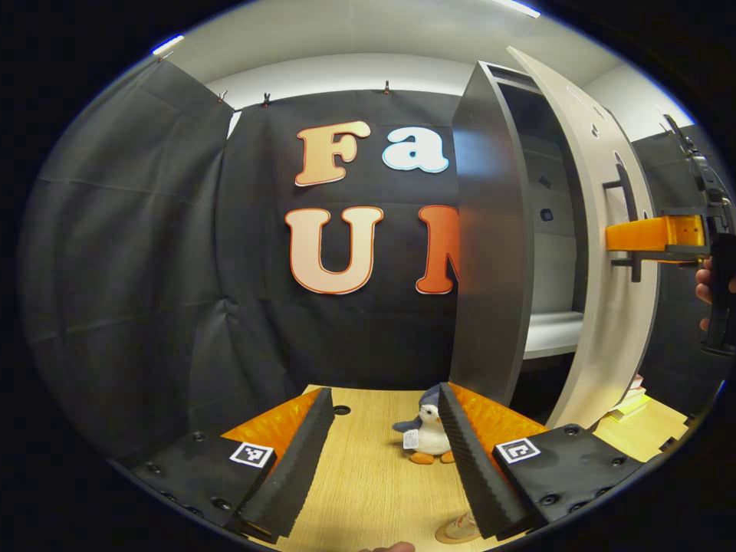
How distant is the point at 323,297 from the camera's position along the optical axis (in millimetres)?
748

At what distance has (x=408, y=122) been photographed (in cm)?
76.6

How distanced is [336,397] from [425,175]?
855 millimetres

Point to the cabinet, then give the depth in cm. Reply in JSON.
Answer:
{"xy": [497, 253], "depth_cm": 38.4}

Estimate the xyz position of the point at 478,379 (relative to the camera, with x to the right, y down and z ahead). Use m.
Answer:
(0.218, 0.235, 0.417)

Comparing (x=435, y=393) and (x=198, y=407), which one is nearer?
(x=435, y=393)

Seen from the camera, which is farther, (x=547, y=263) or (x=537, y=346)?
(x=547, y=263)

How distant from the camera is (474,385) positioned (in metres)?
0.43

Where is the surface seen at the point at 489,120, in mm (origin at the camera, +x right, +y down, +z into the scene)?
(219, -334, 330)

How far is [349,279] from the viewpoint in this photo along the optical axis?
0.73 metres

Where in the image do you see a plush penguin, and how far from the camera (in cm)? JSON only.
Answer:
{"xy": [426, 437], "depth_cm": 37.9}

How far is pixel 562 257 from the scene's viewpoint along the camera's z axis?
0.52 meters

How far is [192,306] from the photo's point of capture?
23.46 inches

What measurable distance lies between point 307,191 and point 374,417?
79.8 cm

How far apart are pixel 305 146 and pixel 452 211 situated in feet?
1.88

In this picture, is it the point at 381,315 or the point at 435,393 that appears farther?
the point at 381,315

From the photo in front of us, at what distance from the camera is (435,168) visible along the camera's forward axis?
2.425 ft

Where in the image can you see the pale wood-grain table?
[366,491]

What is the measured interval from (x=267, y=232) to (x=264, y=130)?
502 millimetres

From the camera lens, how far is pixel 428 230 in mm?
699
